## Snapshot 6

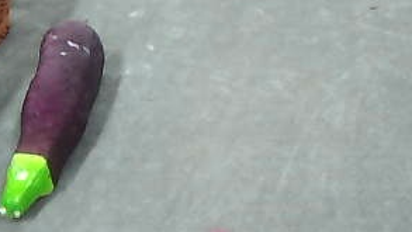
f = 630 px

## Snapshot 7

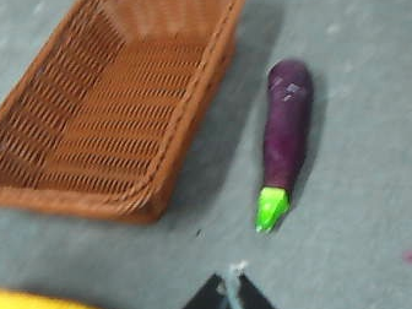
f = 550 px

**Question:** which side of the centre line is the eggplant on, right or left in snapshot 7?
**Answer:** Right

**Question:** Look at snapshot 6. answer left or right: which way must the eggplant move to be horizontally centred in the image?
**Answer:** Right

